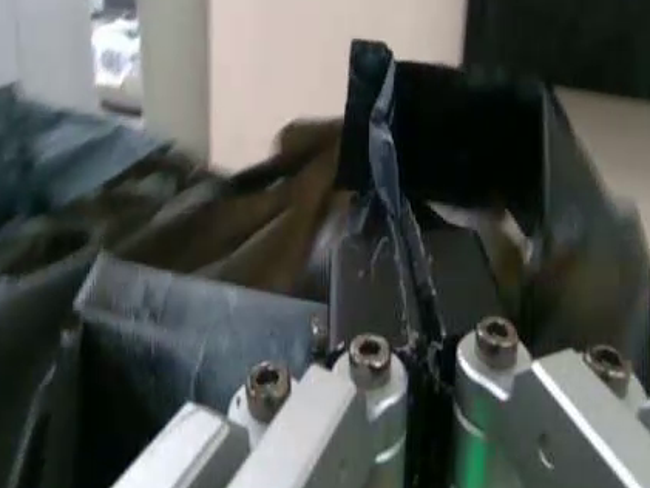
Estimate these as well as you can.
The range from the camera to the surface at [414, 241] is 0.122 metres.
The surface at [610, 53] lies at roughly 0.366 metres from the camera.
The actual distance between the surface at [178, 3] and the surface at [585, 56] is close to 0.850 metres.
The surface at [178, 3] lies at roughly 1.013 metres from the camera.
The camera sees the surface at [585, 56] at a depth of 0.377 metres.
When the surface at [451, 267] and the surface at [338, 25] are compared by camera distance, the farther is the surface at [338, 25].
